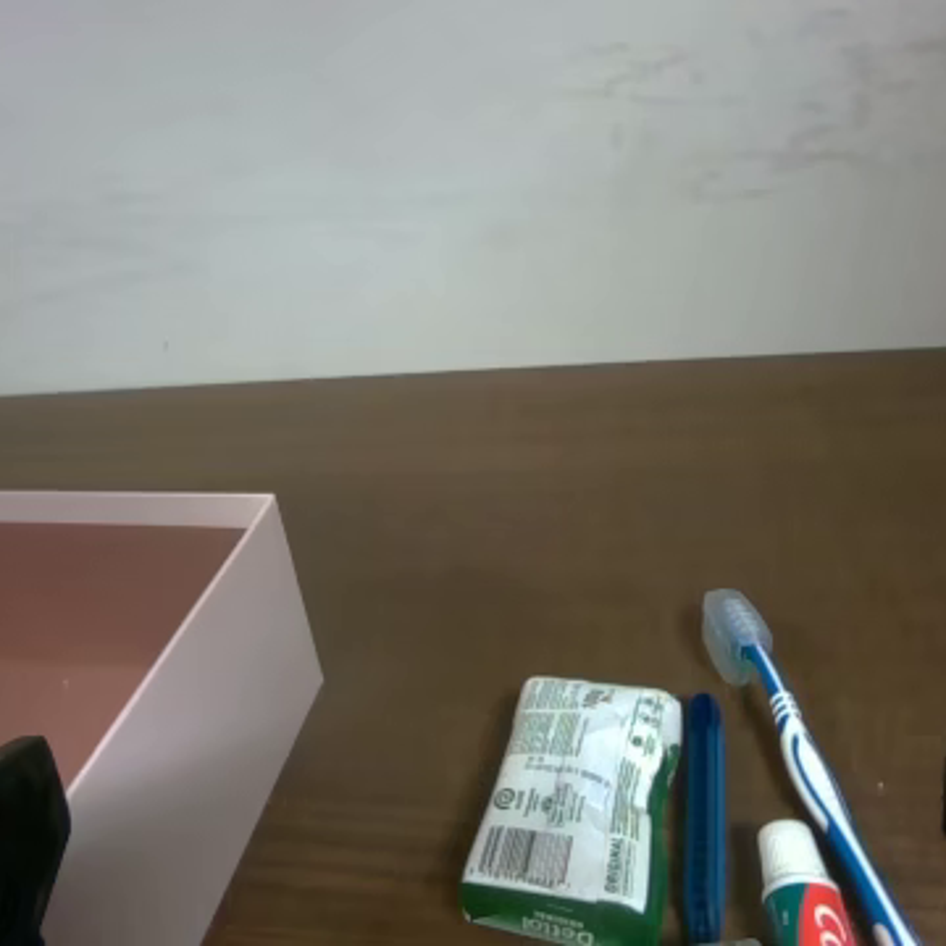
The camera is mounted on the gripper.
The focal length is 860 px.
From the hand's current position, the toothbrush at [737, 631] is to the right.
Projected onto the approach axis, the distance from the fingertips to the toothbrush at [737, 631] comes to 19.9 cm.
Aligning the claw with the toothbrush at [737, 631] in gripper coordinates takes 10.0 cm right and 12.0 cm down.
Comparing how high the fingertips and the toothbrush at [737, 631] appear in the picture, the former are lower.
